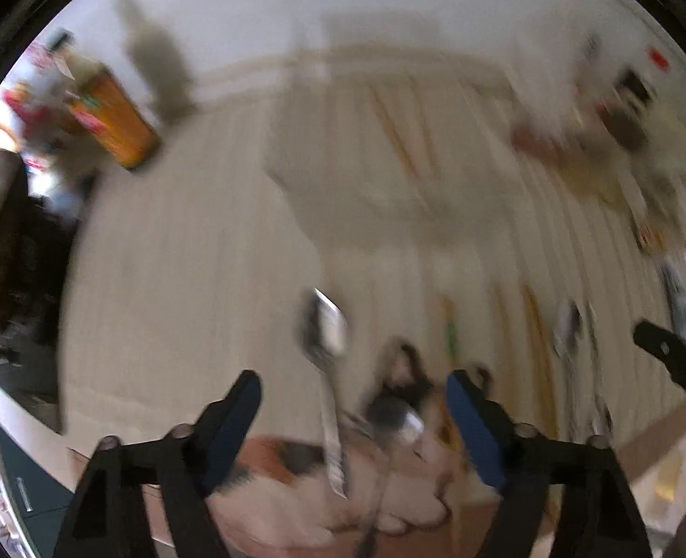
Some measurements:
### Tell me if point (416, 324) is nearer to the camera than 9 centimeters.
no

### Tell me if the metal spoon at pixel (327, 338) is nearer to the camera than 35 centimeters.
yes

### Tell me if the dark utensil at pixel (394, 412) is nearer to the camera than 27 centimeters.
yes

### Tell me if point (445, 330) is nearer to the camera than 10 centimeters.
no

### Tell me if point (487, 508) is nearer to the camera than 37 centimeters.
yes

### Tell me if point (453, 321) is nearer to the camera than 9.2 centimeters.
no

